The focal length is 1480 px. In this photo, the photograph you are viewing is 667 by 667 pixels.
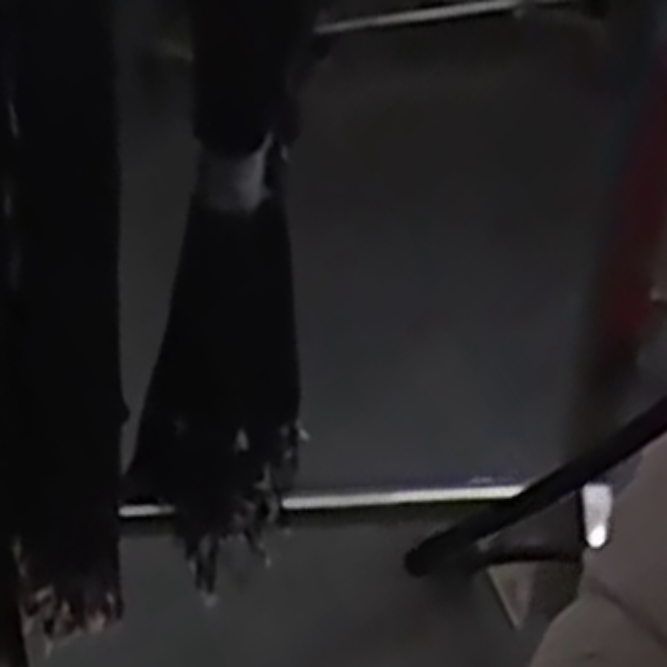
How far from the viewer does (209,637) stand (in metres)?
1.51

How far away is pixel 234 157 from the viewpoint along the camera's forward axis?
1.15 meters

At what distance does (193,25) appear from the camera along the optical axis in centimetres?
110.6

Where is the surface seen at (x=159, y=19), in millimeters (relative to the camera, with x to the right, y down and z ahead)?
(-130, -234, 1096)

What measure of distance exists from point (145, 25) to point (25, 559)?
45.3 centimetres

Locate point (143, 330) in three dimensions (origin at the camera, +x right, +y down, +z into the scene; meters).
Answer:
(-0.156, -0.003, 1.209)

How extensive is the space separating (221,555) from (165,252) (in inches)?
11.77

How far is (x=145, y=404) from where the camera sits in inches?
48.90

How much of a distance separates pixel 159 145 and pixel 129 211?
5.9 centimetres

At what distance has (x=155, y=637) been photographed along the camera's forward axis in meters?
1.47

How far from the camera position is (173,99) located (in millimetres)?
1116

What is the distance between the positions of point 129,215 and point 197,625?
531 millimetres

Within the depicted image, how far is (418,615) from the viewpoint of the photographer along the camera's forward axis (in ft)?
5.39

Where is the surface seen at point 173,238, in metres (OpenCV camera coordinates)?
(-0.128, -0.076, 1.179)

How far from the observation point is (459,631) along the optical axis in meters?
1.65

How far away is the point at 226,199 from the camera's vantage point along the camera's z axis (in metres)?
1.16

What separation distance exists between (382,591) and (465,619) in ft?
0.33
